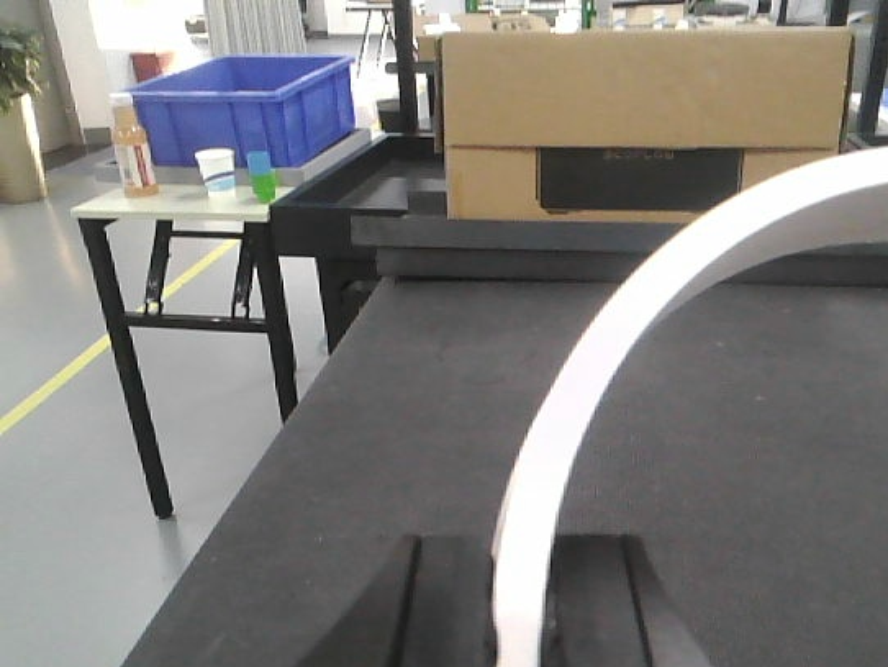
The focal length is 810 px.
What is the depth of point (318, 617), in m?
0.518
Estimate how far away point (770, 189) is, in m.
0.118
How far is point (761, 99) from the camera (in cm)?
93.2
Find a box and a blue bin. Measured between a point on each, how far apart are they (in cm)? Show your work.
Box: at (598, 123), depth ≈ 94.9 cm
Blue bin: at (285, 105), depth ≈ 156.0 cm
Gap in the image plane ≈ 56.1 cm
Depth gap = 156.0 - 94.9 = 61.1 cm
Distance = sqrt(gap in the image plane^2 + depth gap^2) = sqrt(56.1^2 + 61.1^2) = 82.9 cm
